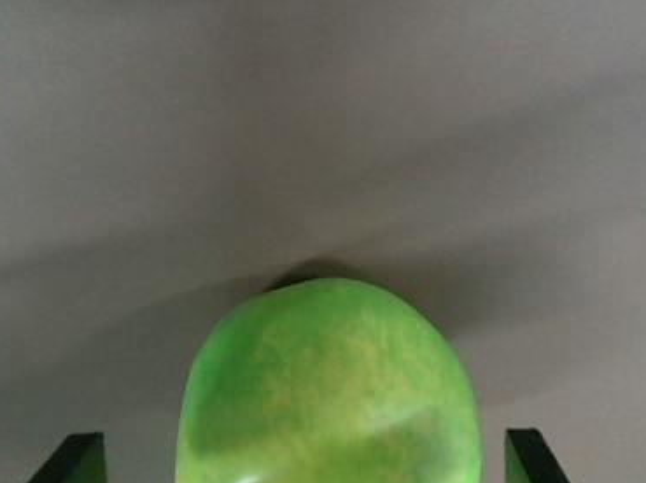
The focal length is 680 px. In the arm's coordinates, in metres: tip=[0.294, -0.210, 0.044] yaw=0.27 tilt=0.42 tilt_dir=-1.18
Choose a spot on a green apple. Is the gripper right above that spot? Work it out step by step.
Green apple: pixel (330, 452)
Spot straight below the gripper: (306, 443)
Gap right in the image ≈ 0.006 m
Gap up in the image ≈ 0.002 m
Image right, in the arm's axes = (cos(yaw), sin(yaw)) = (cos(0.27), sin(0.27)) = (0.964, 0.267)
Image up, in the arm's axes = (-sin(yaw), cos(yaw)) = (-0.267, 0.964)
Move = gap right × image right + gap up × image up = 0.006 × (0.964, 0.267) + 0.002 × (-0.267, 0.964) = (0.005, 0.004) m
Target = tip + move = (0.294, -0.210) + (0.005, 0.004) = (0.299, -0.206) m
Length of the move = √(0.005² + 0.004²) = 0.006 m
Lined up (within 0.02 m)? 0.006 < 0.02, so yes
